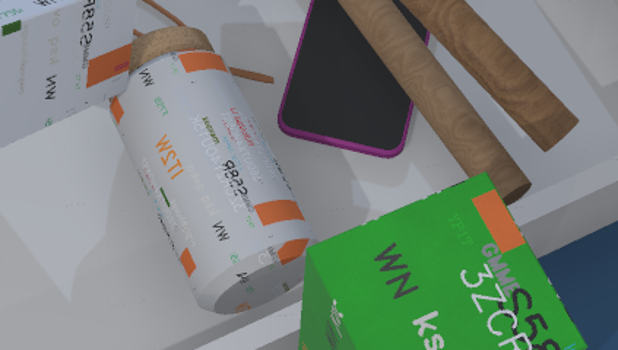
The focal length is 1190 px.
Ranking pixel <268, 180> and the box @ <430, 330> by depth, the farther comes out as pixel <268, 180>.
Of pixel <590, 158> and pixel <262, 204>, the one in front from the camera's view is pixel <262, 204>.
The camera is separated from pixel <183, 234> by 0.58 m.
Pixel <62, 133> sits 0.66 m from the camera.
The camera sees pixel <214, 301> at a depth of 0.58 m.
Relative to the camera, pixel <259, 274> sits at a depth of 0.57 m.
